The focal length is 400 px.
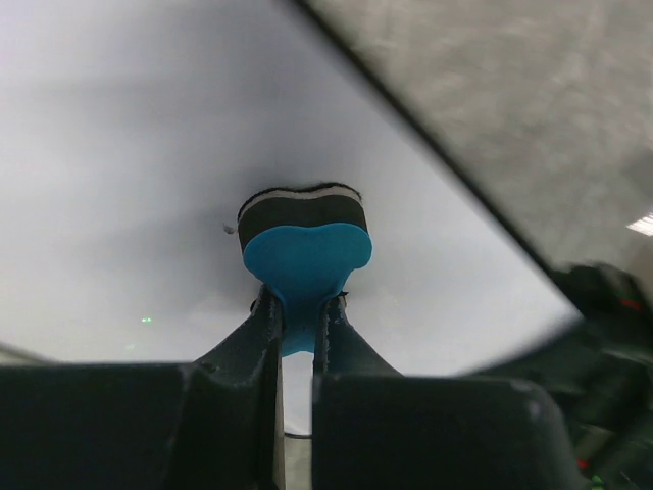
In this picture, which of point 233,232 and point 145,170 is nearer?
point 145,170

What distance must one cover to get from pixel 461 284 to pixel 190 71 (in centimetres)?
12.0

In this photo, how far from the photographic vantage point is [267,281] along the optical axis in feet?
0.396

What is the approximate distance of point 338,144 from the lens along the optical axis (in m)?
0.113

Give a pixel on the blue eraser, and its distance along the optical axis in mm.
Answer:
[306,255], 118 mm

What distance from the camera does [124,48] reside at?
8.8cm

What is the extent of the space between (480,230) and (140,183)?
11.2cm

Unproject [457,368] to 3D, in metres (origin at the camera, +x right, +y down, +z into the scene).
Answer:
(0.071, 0.064, 0.213)

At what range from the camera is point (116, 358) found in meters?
0.192

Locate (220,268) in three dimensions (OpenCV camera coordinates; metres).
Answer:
(-0.038, 0.008, 0.145)

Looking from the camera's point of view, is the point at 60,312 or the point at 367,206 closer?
the point at 367,206

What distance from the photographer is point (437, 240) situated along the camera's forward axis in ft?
0.470

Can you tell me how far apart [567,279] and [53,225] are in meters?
0.209

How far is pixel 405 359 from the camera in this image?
0.665ft

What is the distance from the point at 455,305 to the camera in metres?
0.170

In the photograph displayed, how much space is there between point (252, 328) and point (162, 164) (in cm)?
5.2

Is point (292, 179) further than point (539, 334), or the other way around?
point (539, 334)

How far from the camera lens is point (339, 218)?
0.375 ft
